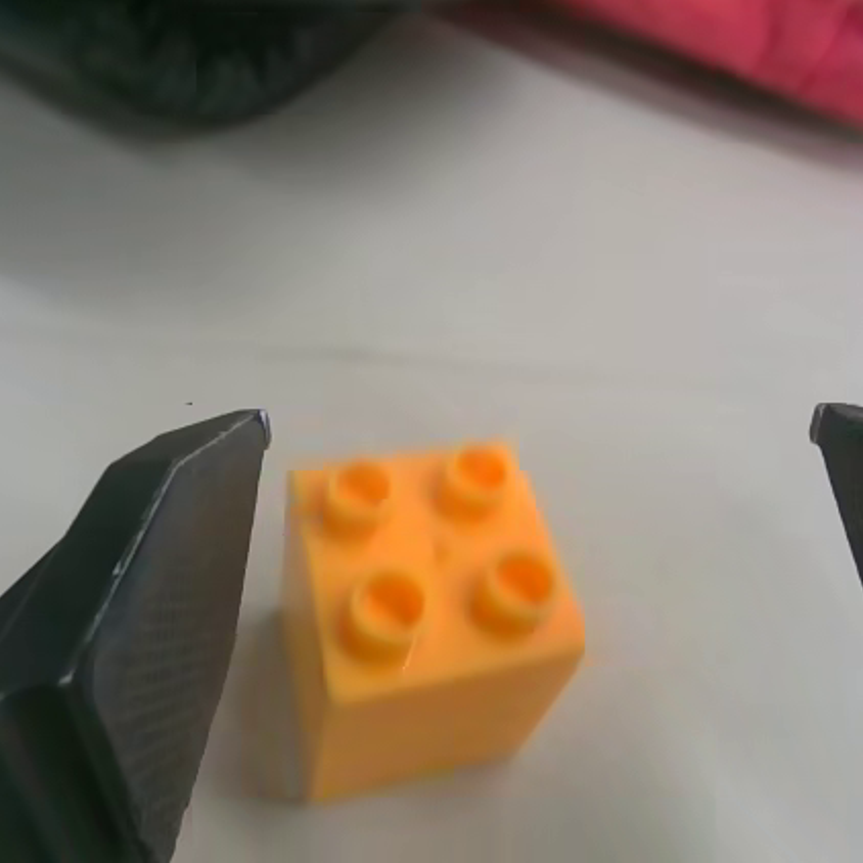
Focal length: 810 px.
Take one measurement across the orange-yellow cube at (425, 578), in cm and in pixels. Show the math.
Physical size ≈ 4.5 cm
Edges: (407, 455), (453, 764)
Size in the image = √((453 - 407)² + (764 - 455)²) = 312 px
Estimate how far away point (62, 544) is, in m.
0.065
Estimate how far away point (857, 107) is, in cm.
29.6
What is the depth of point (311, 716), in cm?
10.5
